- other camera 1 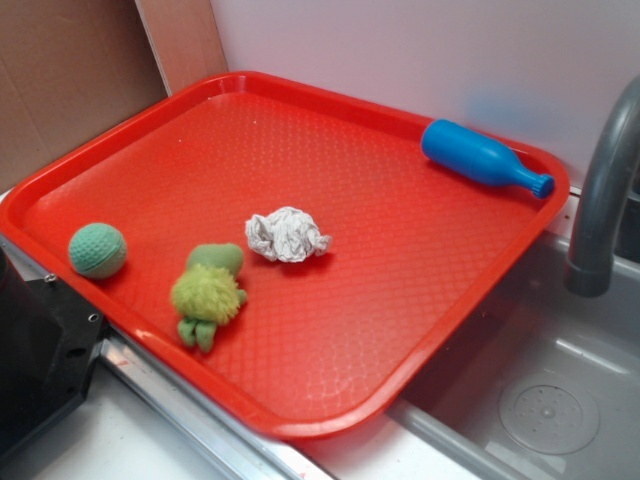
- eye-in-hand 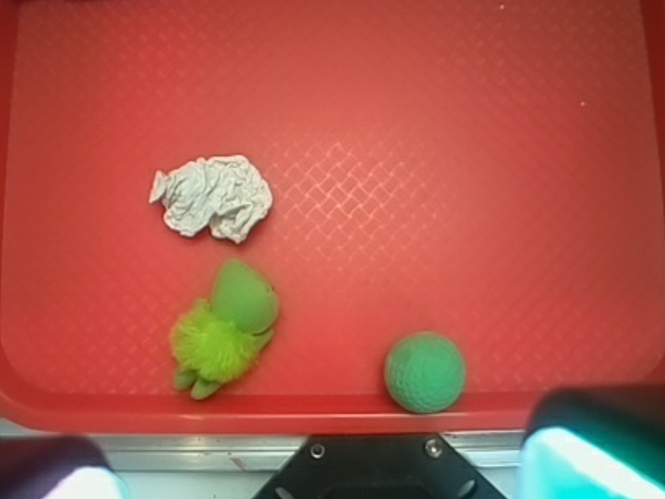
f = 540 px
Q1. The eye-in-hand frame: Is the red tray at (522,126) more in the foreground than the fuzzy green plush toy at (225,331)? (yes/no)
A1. no

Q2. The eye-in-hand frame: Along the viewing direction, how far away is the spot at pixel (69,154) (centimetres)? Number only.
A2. 30.6

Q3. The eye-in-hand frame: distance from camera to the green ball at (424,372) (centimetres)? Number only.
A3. 26.5

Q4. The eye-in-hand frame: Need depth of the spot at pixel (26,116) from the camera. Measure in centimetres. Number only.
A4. 30.9

